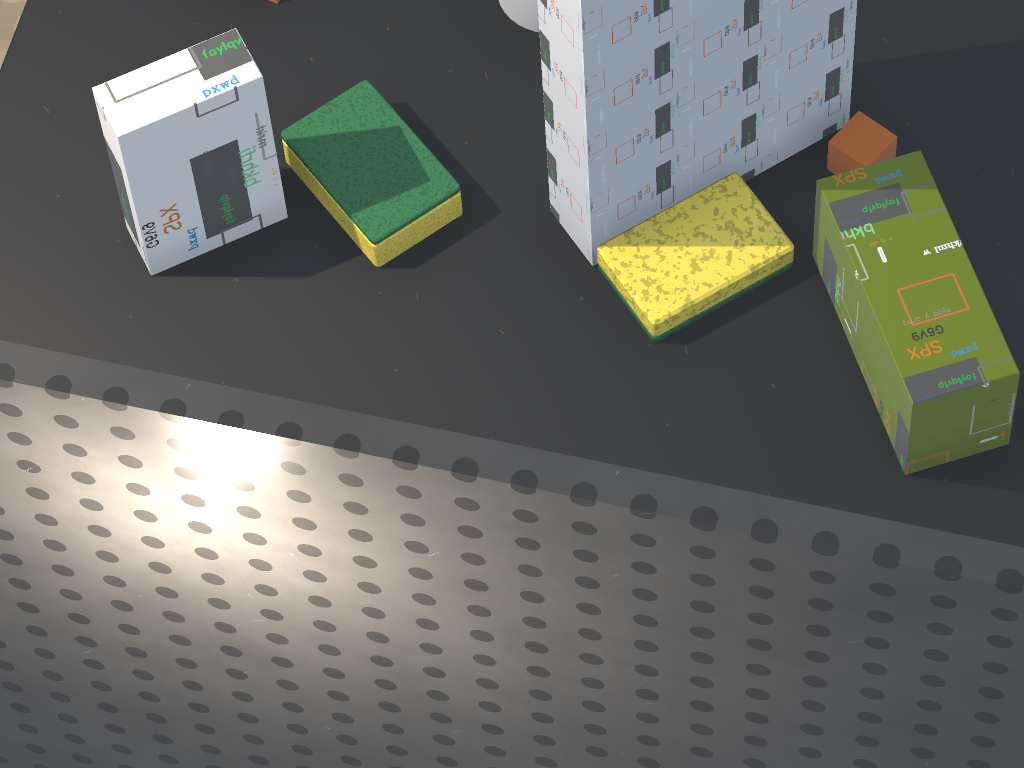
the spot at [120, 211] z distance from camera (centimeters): 239
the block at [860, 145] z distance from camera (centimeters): 235
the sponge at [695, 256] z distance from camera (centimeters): 232
